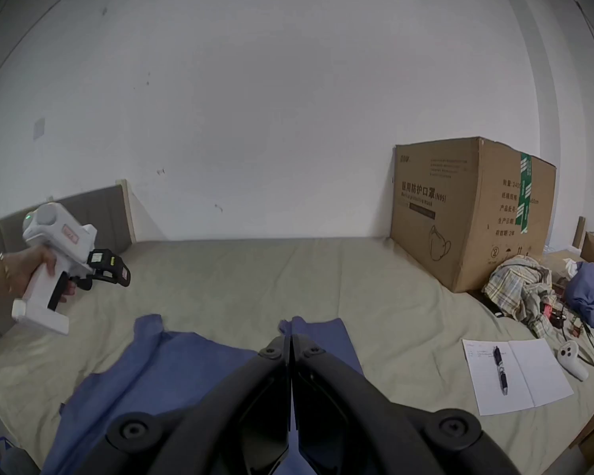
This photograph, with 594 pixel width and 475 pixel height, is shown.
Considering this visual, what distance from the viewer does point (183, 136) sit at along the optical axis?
1007mm

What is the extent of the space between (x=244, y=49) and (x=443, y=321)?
4.559 ft

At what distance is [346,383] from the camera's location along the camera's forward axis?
0.064 meters

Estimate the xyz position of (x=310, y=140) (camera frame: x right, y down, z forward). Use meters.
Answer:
(0.064, -0.471, 1.030)

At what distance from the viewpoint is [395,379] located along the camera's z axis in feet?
1.118

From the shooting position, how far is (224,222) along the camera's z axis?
1.150m

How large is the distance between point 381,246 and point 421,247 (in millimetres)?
218

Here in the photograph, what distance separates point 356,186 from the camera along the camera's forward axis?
43.47 inches

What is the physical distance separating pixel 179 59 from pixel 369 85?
3.341ft

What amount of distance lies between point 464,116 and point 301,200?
1070 mm

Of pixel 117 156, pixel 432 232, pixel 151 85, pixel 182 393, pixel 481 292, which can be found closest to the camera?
pixel 182 393

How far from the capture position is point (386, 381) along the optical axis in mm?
340

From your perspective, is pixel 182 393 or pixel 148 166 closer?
pixel 182 393

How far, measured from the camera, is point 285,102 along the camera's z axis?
38.16 inches

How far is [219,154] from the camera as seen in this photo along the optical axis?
104.4 cm

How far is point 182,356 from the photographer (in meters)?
0.385

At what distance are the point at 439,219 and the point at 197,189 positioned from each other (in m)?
1.118

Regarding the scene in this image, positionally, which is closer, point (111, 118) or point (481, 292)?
point (481, 292)

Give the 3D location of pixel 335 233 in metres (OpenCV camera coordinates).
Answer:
(0.201, -0.023, 1.177)

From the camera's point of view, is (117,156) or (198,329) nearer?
(198,329)

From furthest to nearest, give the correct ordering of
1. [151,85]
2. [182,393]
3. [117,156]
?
1. [117,156]
2. [151,85]
3. [182,393]

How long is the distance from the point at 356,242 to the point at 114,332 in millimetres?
1026

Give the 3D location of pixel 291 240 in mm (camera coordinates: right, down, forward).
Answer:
(-27, 16, 1106)
